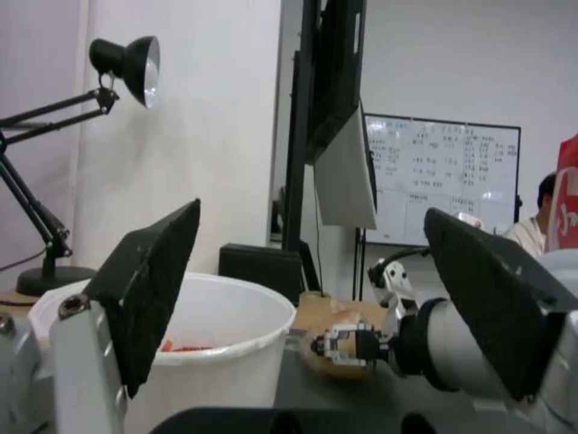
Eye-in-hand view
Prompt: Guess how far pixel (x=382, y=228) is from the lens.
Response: That's 2.84 m.

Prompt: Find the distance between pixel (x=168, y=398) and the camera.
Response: Maybe 0.22 m.

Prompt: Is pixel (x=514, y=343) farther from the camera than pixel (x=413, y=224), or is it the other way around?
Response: Pixel (x=413, y=224).

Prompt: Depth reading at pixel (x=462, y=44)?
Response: The depth is 2.81 m.

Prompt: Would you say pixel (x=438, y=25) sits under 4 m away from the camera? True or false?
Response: True

